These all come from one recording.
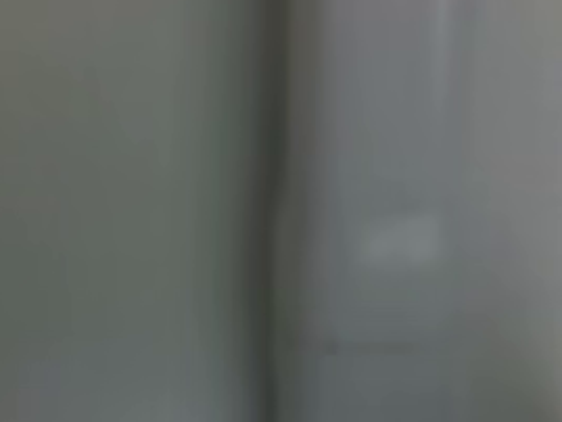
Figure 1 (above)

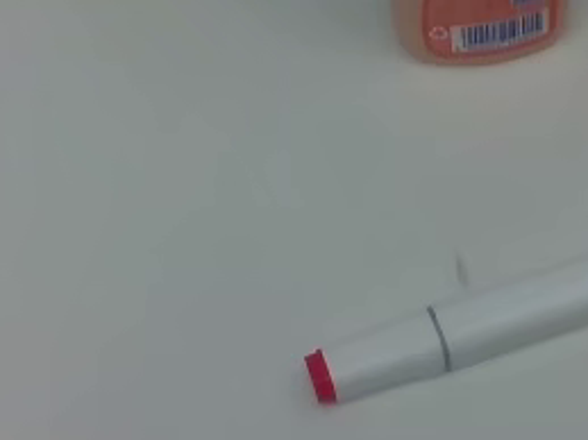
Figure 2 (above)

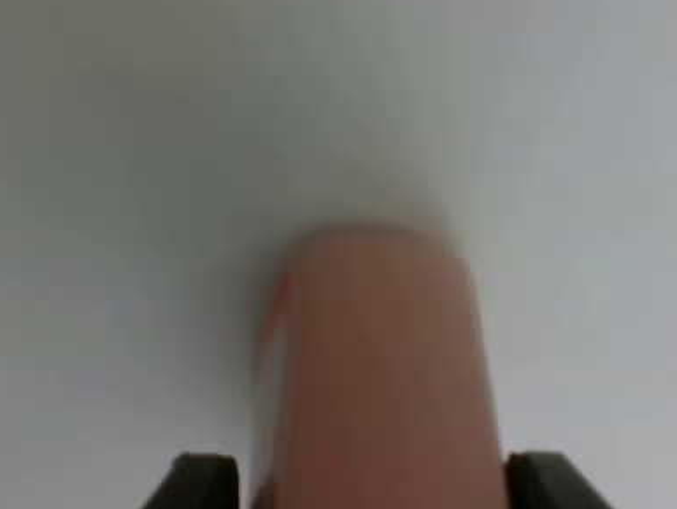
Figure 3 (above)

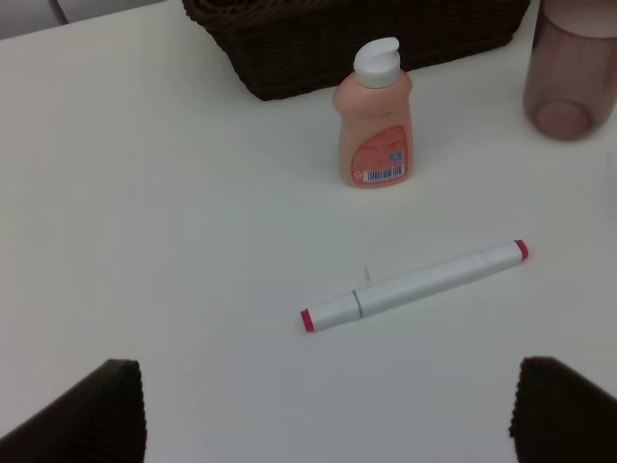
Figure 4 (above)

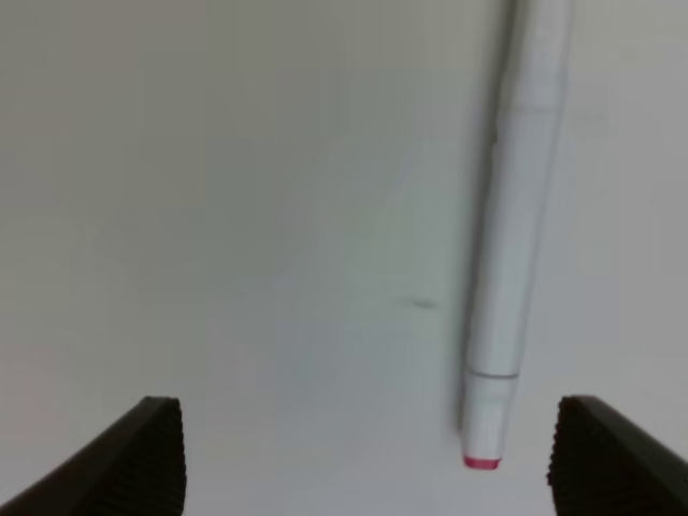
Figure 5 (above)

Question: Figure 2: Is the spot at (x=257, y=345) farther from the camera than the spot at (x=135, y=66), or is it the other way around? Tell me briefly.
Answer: That would be the spot at (x=135, y=66).

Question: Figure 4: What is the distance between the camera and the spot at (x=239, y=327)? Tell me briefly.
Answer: Maybe 38.9 cm.

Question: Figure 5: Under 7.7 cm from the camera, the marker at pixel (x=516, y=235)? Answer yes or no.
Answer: No.

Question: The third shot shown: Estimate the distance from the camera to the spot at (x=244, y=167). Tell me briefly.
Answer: It's roughly 14.1 cm from the lens.

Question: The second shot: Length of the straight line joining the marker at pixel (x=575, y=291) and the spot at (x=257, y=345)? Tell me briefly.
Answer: About 9.1 cm apart.

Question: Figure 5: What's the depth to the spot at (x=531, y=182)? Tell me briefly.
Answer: Looks like 17.7 cm.

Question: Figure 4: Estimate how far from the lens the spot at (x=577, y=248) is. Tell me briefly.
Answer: Around 40.2 cm.

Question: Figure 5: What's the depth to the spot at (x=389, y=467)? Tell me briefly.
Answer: Roughly 22.3 cm from the viewpoint.

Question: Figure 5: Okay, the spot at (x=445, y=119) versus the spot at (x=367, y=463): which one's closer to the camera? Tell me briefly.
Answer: It's the spot at (x=445, y=119).

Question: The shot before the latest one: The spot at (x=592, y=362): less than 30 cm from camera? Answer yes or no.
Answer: No.

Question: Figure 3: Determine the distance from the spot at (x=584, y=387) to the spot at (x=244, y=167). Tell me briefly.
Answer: It's about 5.9 cm.

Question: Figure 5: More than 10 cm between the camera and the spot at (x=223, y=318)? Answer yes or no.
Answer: Yes.

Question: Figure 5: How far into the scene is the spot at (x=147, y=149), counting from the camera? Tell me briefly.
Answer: I'd estimate 18.4 cm.

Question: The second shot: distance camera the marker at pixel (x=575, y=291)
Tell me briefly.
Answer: Somewhere near 38.4 cm.

